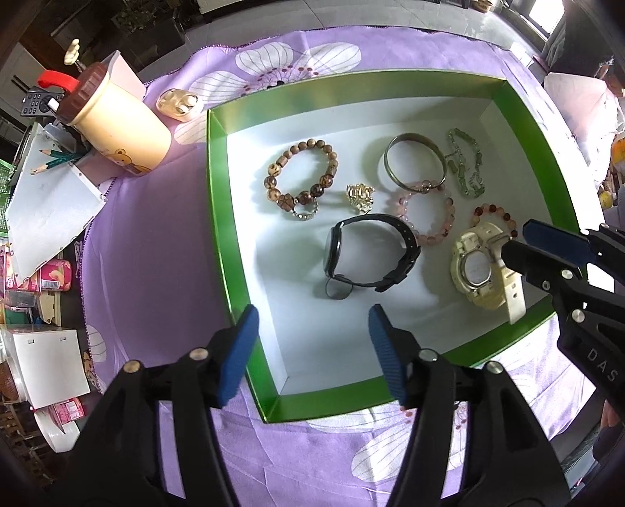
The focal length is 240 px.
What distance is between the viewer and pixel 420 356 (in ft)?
0.23

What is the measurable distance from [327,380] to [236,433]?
10.8 centimetres

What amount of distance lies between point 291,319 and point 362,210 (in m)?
0.10

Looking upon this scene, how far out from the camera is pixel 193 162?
8.38 inches

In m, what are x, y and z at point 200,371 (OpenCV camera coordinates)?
(-0.038, 0.042, 0.067)

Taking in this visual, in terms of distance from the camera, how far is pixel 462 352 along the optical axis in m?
0.12

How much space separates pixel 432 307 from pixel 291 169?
16.7cm

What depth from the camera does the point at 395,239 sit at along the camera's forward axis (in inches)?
7.32

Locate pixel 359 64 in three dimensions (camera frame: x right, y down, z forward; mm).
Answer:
(57, -221, 224)

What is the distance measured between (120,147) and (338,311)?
0.835 feet

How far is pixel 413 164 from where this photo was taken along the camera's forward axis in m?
0.20

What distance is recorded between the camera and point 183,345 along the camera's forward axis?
7.23 inches

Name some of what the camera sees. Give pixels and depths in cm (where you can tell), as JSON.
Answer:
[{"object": "green chain bracelet", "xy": [467, 164]}, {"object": "brown lid", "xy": [83, 91]}, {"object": "green box", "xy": [219, 187], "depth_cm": 13.8}, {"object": "pink bead bracelet", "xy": [426, 215]}, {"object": "purple flowered cloth", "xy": [156, 242], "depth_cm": 20.2}, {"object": "gold ring", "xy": [360, 197]}]

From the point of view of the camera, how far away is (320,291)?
0.18 metres

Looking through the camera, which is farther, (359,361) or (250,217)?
(250,217)

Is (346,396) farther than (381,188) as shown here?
No

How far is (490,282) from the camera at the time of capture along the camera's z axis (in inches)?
5.84
